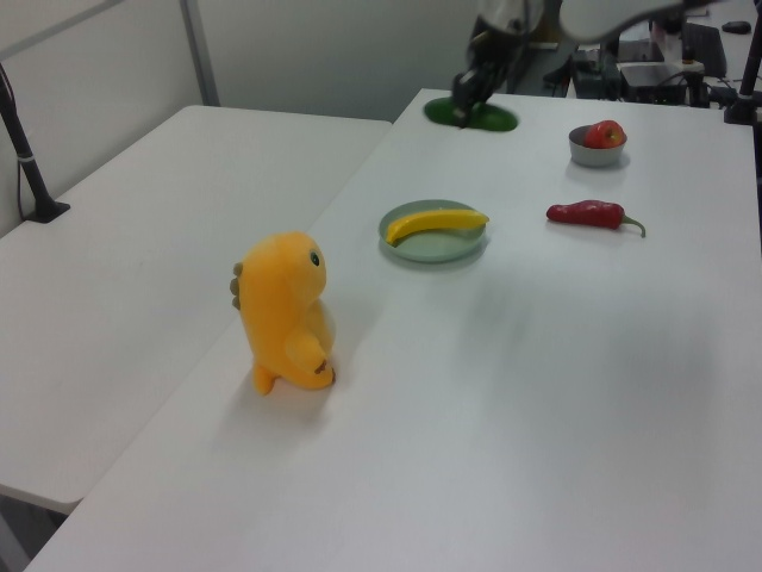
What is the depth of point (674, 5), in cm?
81.9
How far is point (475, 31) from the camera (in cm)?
101.3
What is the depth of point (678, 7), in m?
0.82
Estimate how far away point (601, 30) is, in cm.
84.7
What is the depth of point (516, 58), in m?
1.02
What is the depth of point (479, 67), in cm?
102.8
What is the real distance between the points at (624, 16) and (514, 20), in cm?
16.7
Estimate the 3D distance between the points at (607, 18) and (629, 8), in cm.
2.5
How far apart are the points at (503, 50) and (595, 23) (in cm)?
18.1
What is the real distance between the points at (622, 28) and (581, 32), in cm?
4.6
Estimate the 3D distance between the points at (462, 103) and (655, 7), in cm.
30.4
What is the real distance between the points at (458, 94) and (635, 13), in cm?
28.1
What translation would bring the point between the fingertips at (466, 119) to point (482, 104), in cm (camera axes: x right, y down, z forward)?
2.5, -2.2, -0.7
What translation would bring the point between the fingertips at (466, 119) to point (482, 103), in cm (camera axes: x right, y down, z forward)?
2.5, -2.4, -0.8
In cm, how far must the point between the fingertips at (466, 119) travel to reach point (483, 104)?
3.6
